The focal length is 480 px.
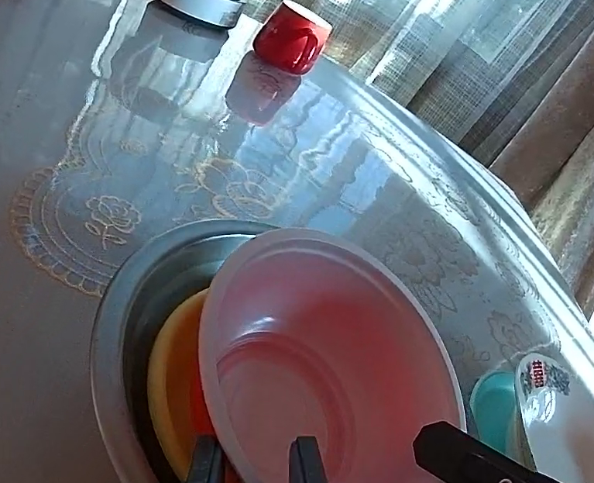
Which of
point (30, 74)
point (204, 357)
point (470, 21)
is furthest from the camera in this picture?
point (470, 21)

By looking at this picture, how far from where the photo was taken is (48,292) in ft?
0.64

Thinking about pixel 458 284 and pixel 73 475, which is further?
pixel 458 284

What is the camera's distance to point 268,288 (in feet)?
0.56

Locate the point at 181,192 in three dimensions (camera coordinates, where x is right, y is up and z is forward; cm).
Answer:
(-7.5, 3.3, 30.5)

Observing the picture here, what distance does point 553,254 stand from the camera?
1.06m

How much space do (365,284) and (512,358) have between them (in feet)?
0.99

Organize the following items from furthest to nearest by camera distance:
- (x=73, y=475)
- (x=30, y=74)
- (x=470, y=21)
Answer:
(x=470, y=21)
(x=30, y=74)
(x=73, y=475)

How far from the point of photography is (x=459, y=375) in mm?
338

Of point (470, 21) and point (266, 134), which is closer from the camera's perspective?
point (266, 134)

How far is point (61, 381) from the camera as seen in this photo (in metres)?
0.17

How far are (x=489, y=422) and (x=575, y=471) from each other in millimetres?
113

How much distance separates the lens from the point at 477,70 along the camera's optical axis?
3.752ft

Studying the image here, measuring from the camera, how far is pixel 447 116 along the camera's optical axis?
3.982 feet

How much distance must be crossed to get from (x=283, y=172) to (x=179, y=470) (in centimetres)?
31.7

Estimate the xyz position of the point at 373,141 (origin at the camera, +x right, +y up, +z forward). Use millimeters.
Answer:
(103, 135, 625)

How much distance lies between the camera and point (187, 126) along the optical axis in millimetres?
376

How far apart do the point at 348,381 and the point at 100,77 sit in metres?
0.32

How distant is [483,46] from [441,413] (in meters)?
1.19

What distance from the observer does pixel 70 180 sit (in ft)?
0.84

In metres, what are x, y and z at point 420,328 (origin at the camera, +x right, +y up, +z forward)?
(0.051, -0.035, 0.190)

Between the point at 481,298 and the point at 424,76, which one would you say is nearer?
the point at 481,298

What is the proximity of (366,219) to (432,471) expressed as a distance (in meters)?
0.30
